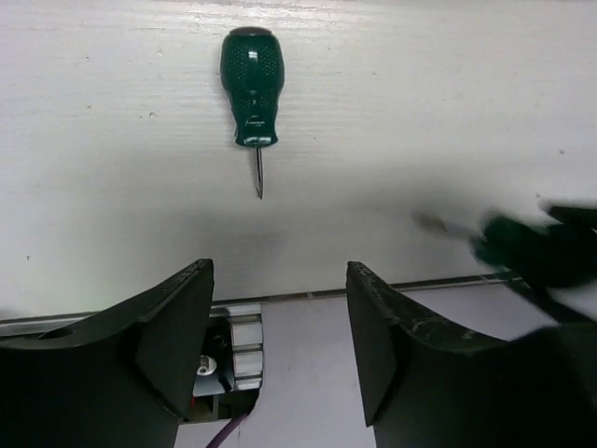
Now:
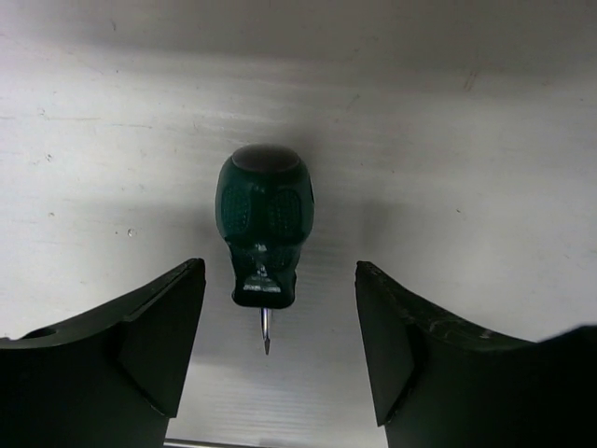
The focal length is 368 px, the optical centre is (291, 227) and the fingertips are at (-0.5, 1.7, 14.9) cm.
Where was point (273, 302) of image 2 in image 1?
[264, 139]
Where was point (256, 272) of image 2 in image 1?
[250, 114]
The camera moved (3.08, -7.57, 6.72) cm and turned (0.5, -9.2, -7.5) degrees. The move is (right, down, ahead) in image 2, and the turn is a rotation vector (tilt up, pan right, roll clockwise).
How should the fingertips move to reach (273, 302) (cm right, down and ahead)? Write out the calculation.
In image 1: (264, 139)
Lens distortion: small
Corrected for the turn = (264, 139) rotated by (-0.5, 9.2, 7.5) degrees = (335, 143)
Parallax in y = 143 - 302 = -159 px
Pixels from centre = 143 - 227 = -84 px
Depth = (focal length * move down - pixels from centre * move ahead) / parallax = (368 * (-7.57) - (-84) * 6.72) / (-159) = (-2785.76 - (-564.48)) / (-159) = -2221.28 / (-159) = 14.0 cm
Right of the camera = (x - centre x) * depth / focal length = (273 - 291) * 14.0 / 368 = -0.7 cm
Down from the camera = (y - centre y) * depth / focal length = (302 - 227) * 14.0 / 368 = 2.9 cm
Offset = (right, down, depth) - fingertips = (-0.7, 2.9, 14.0) - (-0.5, 1.7, 14.9) = (-0.2, 1.2, -0.9) cm
Between the fingers? yes
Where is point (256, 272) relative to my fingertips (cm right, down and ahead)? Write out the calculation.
In image 1: (250, 114)
Lens distortion: small
Corrected for the turn = (250, 114) rotated by (-0.5, 9.2, 7.5) degrees = (324, 117)
Parallax in y = 117 - 272 = -155 px
Pixels from centre = 117 - 227 = -110 px
Depth = (focal length * move down - pixels from centre * move ahead) / parallax = (368 * (-7.57) - (-110) * 6.72) / (-155) = (-2785.76 - (-739.2)) / (-155) = -2046.56 / (-155) = 13.2 cm
Right of the camera = (x - centre x) * depth / focal length = (256 - 291) * 13.2 / 368 = -1.3 cm
Down from the camera = (y - centre y) * depth / focal length = (272 - 227) * 13.2 / 368 = 1.6 cm
Offset = (right, down, depth) - fingertips = (-1.3, 1.6, 13.2) - (-0.5, 1.7, 14.9) = (-0.8, -0.1, -1.7) cm
Between the fingers? maybe
